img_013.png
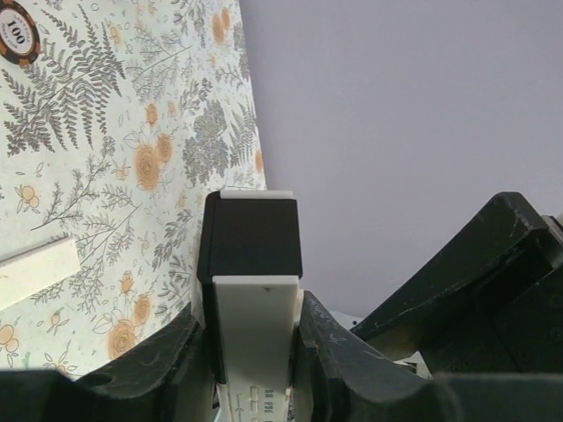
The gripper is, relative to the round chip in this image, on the right.
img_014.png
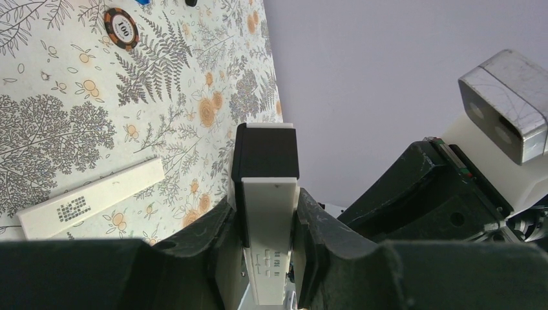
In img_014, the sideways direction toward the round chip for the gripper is left.
